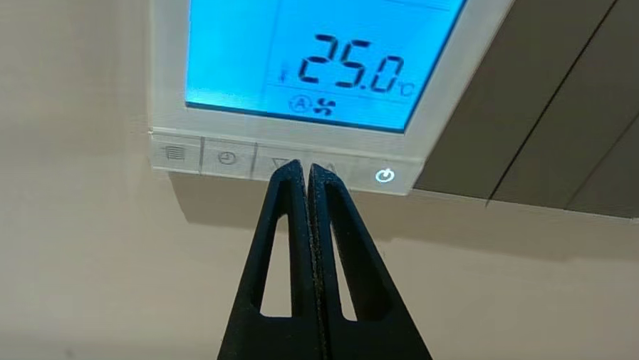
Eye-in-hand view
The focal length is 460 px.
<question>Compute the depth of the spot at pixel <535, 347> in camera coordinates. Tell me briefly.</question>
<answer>Depth: 0.267 metres.</answer>
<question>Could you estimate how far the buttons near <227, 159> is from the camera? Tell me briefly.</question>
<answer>Depth: 0.137 metres.</answer>
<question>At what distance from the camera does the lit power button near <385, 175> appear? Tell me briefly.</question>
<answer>Close to 0.148 metres.</answer>
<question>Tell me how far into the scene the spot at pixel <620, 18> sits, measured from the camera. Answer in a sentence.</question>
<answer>The spot at pixel <620, 18> sits about 0.125 metres away.</answer>
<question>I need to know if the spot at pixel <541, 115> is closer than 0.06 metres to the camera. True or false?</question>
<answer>false</answer>
